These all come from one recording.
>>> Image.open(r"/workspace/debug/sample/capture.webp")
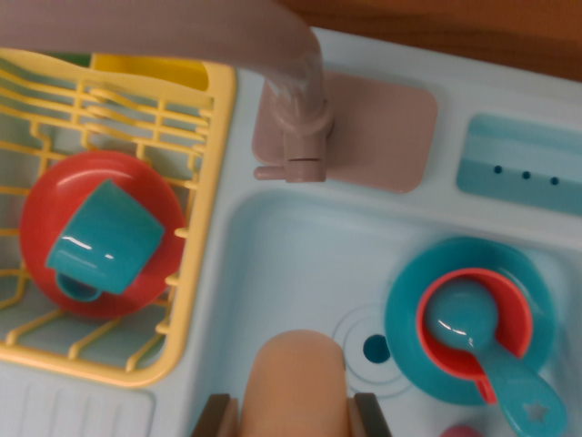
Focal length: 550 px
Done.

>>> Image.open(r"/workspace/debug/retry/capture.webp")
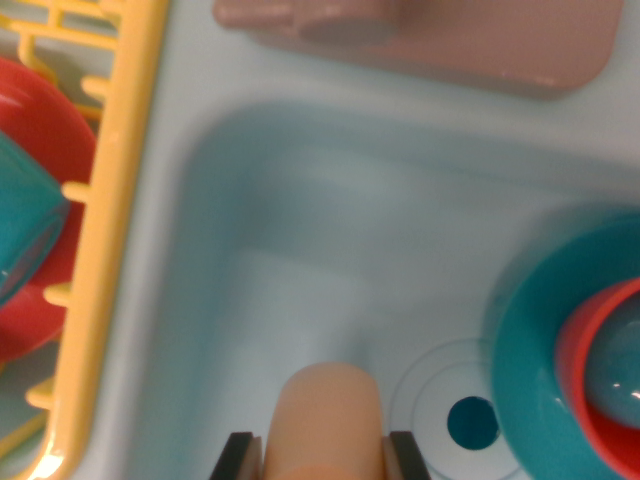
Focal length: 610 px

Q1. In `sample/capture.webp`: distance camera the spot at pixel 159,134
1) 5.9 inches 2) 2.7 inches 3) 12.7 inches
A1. 3

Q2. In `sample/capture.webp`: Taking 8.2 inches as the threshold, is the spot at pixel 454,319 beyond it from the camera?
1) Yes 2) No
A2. 1

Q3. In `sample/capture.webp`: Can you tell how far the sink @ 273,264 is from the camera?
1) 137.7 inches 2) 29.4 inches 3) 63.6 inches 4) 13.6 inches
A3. 4

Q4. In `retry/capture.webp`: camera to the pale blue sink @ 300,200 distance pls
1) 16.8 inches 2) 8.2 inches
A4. 2

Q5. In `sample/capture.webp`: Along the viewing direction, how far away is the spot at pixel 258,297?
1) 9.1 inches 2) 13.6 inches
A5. 2

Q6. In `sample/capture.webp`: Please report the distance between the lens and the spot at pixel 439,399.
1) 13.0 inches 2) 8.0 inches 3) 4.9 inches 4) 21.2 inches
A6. 1

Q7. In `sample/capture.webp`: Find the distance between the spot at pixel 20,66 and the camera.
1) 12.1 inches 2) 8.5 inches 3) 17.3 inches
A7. 1

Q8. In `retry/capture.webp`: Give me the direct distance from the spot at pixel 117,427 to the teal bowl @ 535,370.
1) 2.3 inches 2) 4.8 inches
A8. 2

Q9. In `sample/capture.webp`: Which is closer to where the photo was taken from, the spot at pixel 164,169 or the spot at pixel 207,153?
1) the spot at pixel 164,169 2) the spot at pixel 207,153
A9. 2

